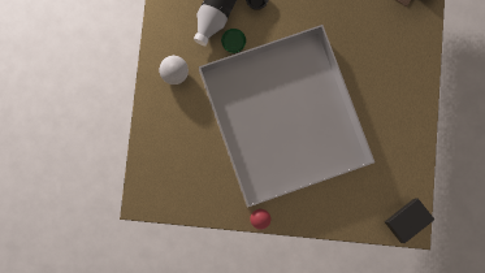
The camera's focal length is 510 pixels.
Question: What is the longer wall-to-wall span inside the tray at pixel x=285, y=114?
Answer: ~30.3 centimeters

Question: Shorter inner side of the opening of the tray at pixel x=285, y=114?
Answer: ~27.0 centimeters

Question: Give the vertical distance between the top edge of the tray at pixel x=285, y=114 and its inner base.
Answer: ~4.2 centimeters

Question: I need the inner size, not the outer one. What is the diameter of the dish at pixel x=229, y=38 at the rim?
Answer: ~5.2 centimeters

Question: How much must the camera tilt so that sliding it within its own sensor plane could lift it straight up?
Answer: ~81 degrees

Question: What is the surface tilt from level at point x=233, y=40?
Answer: ~1 degree

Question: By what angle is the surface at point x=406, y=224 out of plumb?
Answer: ~90 degrees

